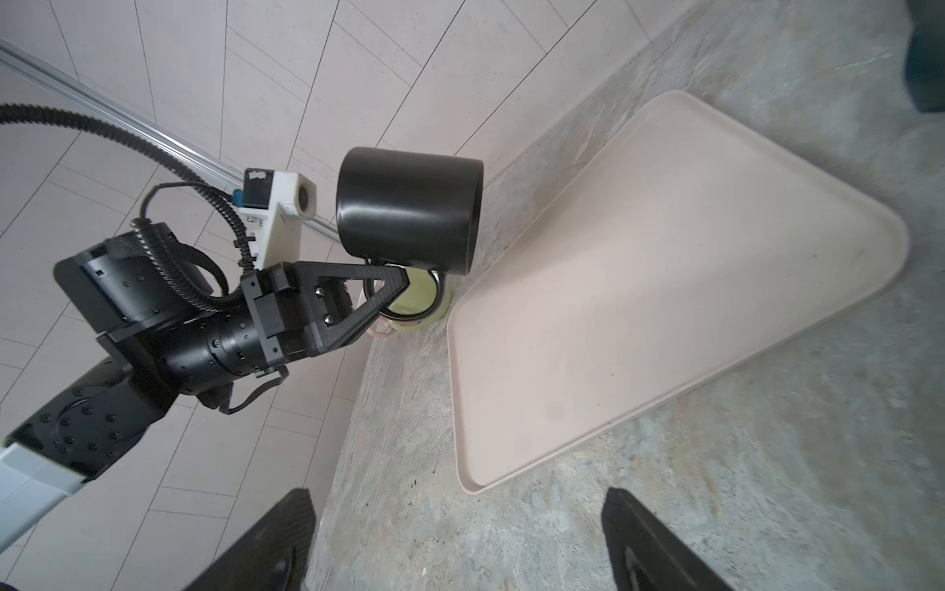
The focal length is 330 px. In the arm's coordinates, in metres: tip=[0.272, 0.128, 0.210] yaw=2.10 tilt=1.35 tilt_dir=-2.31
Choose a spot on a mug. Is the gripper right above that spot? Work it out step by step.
Mug: at (409, 210)
Going straight down, the gripper lands at: (733, 567)
Gap right in the picture ≈ -0.038 m
Gap up in the picture ≈ 0.188 m
Picture right, in the arm's axes = (cos(yaw), sin(yaw)) = (cos(2.10), sin(2.10)) = (-0.505, 0.863)
Picture up, in the arm's axes = (-sin(yaw), cos(yaw)) = (-0.863, -0.505)
Move = gap right × picture right + gap up × picture up = -0.038 × (-0.505, 0.863) + 0.188 × (-0.863, -0.505) = (-0.143, -0.128) m
New position = tip + move = (0.272, 0.128) + (-0.143, -0.128) = (0.129, 0.000) m
Length of the move = √((-0.143)² + (-0.128)²) = 0.192 m
Lined up (within 0.02 m)? 0.192 ≥ 0.02, so no
